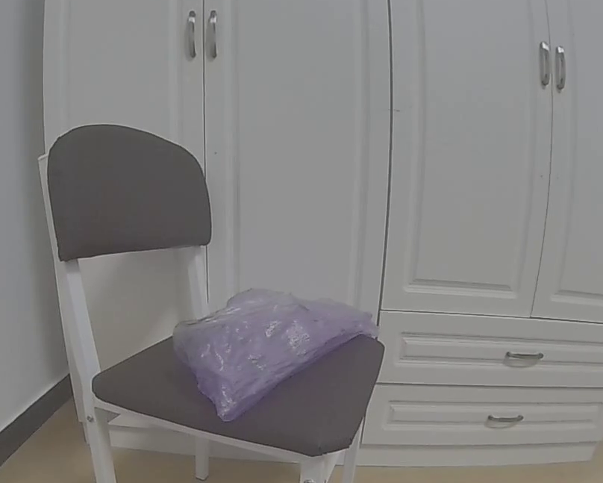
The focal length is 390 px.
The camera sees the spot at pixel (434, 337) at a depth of 35.4 inches.
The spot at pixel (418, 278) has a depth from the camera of 35.0 inches.
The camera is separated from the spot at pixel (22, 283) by 37.7 inches.
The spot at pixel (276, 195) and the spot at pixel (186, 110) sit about 10.7 inches from each other.
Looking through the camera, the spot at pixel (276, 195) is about 33.8 inches away.
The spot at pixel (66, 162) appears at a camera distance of 18.3 inches.
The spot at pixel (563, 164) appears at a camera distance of 34.6 inches.
